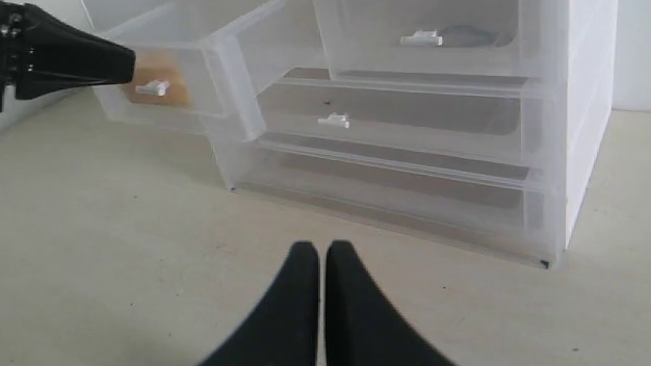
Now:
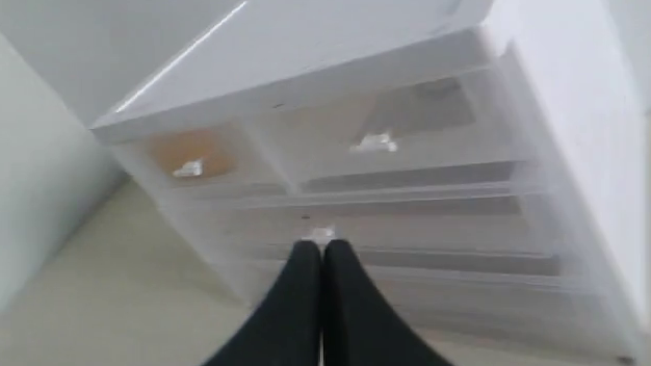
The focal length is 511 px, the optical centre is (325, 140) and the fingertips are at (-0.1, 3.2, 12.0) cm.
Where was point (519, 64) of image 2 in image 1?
out of view
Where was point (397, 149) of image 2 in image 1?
[442, 43]
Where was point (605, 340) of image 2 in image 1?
[536, 248]
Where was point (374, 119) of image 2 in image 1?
[425, 21]
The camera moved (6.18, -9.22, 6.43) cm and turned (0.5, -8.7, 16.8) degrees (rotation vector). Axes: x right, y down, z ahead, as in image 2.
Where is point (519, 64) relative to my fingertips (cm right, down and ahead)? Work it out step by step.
Same point in image 1: out of view, so can't triangulate
Depth by eye ~ 23.3 cm
Right of the camera = (x - centre x) * depth / focal length = (519 - 325) * 23.3 / 511 = 8.8 cm
Down from the camera = (y - centre y) * depth / focal length = (64 - 140) * 23.3 / 511 = -3.5 cm
From the fingertips = (right, down, depth) - fingertips = (8.8, -3.5, 23.3) - (-0.1, 3.2, 12.0) = (8.9, -6.7, 11.3) cm
Between the fingers? no
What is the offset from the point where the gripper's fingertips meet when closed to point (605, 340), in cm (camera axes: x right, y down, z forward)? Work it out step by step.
Same point in image 1: (536, 248)
Lens distortion: small
Without the rotation = (536, 248) rotated by (-0.5, 8.7, -16.8) degrees = (659, 179)
Disparity in y = 179 - 340 = -161 px
Pixels from centre = 179 - 140 = 39 px
Depth = (focal length * move down - pixels from centre * move ahead) / disparity = (511 * (-9.22) - 39 * 6.43) / (-161) = (-4711.42 - 250.77) / (-161) = -4962.19 / (-161) = 30.8 cm
Right of the camera ~ 16.7 cm
Down from the camera ~ 11.9 cm
From the fingertips = (right, down, depth) - fingertips = (16.7, 11.9, 30.8) - (-0.1, 3.2, 12.0) = (16.8, 8.7, 18.8) cm
Between the fingers? no
